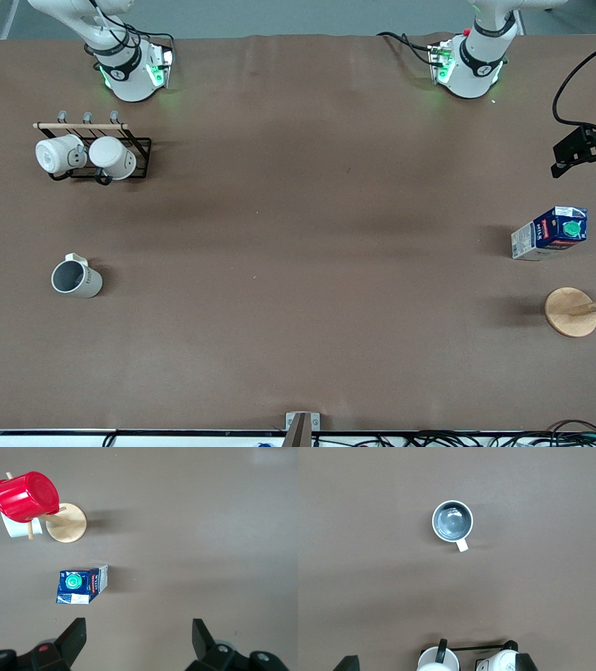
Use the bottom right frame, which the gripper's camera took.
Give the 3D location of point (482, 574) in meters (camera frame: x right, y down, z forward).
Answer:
(0.083, 0.036, 0.612)

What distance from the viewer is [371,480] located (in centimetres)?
60.0

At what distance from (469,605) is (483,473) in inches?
11.91

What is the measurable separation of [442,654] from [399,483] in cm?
38.4

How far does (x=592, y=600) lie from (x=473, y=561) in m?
0.29

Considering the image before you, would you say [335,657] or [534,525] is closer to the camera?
[534,525]

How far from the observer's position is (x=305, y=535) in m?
0.62

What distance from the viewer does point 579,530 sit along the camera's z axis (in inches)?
23.14

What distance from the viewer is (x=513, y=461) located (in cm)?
57.8

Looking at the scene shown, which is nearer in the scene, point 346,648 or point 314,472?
point 314,472

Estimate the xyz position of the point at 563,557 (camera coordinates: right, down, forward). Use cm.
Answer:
(26.8, -0.2, 59.7)

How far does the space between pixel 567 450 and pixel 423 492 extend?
32.8cm

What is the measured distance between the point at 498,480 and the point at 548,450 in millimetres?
124

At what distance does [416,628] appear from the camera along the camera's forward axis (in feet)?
2.09

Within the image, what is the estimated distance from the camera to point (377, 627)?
2.102 ft

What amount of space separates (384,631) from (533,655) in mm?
367

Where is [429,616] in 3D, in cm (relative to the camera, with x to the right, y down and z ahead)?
(-4.2, 13.8, 63.1)

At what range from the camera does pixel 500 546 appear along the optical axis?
60.3 cm

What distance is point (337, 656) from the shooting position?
2.148 ft

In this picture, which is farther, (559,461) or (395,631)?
(395,631)

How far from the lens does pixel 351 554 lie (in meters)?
0.62
